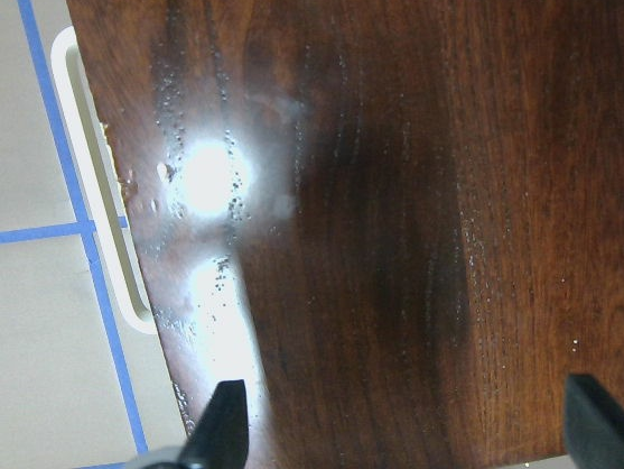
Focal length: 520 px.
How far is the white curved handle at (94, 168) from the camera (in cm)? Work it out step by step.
Physical size ≈ 16.0 cm
Endpoints: (58, 36), (139, 330)
Size in the image = sqrt((139 - 58)^2 + (330 - 36)^2) = 305 px
Distance from the camera = focal length * physical size / size in the image = 520 * 16.0 / 305 = 27.3 cm
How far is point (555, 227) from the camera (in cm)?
23.9
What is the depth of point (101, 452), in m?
0.49
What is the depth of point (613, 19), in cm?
21.9
